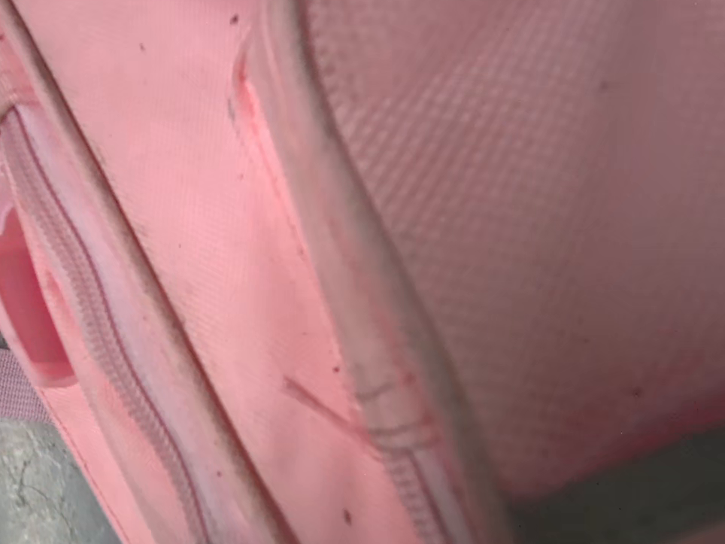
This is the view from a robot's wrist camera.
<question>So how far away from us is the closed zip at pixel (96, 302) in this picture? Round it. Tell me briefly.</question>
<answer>From the viewpoint of this photo, the closed zip at pixel (96, 302) is 7 cm away.</answer>
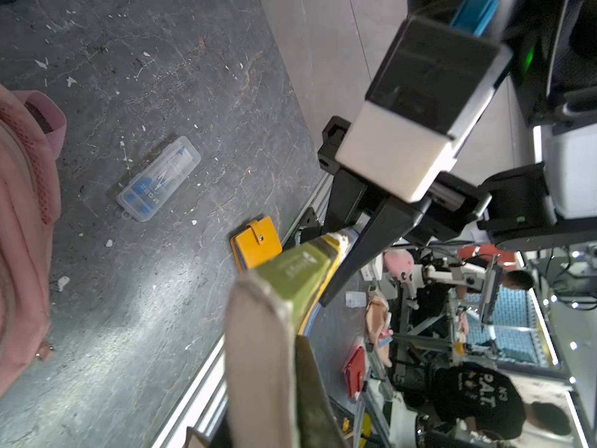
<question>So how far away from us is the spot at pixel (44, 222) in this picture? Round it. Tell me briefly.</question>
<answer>From the viewpoint of this photo, the spot at pixel (44, 222) is 18 cm away.</answer>
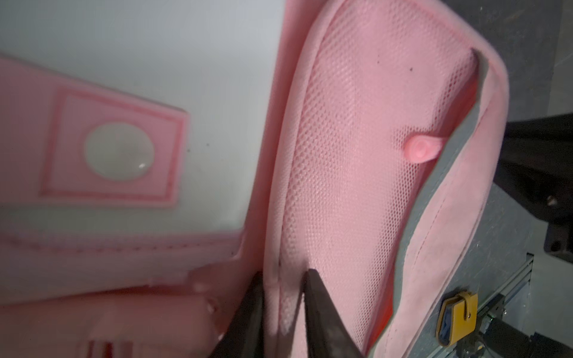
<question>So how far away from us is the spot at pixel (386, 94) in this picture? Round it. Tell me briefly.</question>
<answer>From the viewpoint of this photo, the spot at pixel (386, 94) is 10 cm away.</answer>
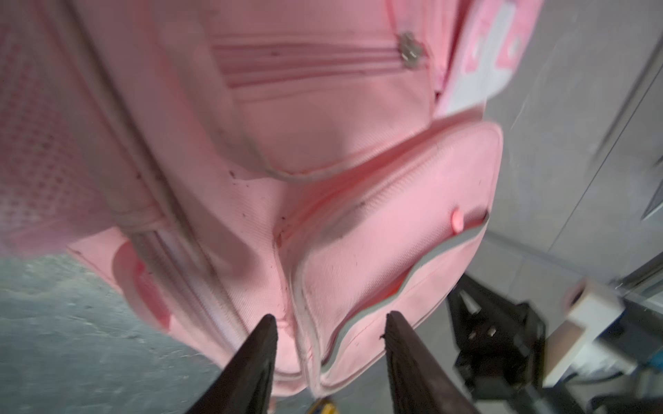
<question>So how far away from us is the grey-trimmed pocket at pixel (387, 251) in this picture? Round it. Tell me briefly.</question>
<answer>From the viewpoint of this photo, the grey-trimmed pocket at pixel (387, 251) is 14 cm away.</answer>
